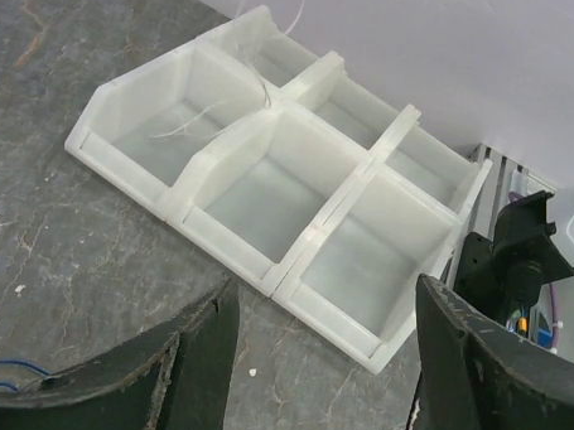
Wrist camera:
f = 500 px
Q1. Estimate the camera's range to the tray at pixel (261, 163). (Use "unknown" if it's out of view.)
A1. 0.585 m

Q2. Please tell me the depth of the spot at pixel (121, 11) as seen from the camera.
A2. 0.682 m

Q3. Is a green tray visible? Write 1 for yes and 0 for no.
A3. 0

